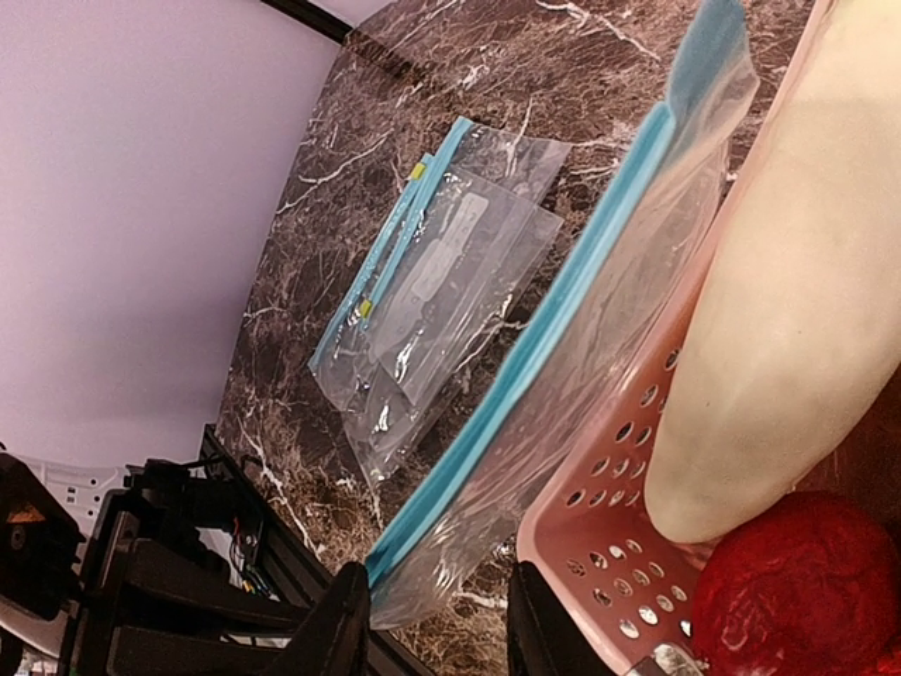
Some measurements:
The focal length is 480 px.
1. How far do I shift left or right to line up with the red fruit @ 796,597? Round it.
9 centimetres to the right.
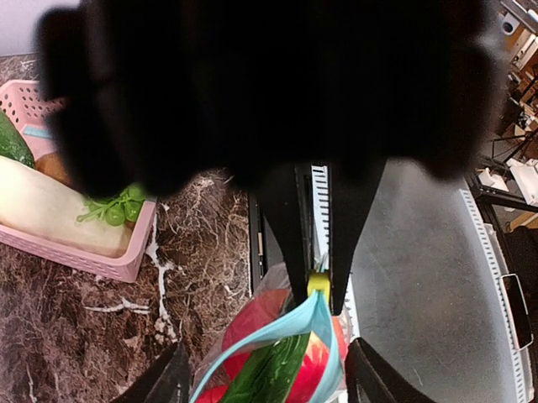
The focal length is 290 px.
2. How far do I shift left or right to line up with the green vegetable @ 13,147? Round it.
27 centimetres to the left.
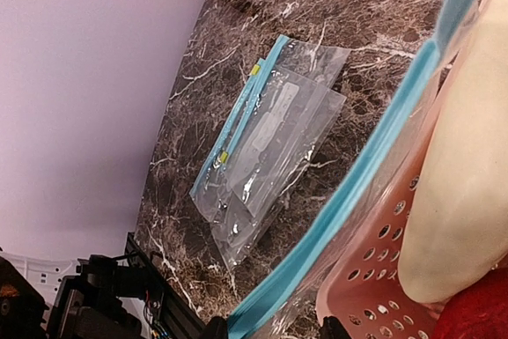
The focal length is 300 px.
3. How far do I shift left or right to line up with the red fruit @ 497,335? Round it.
9 centimetres to the right.
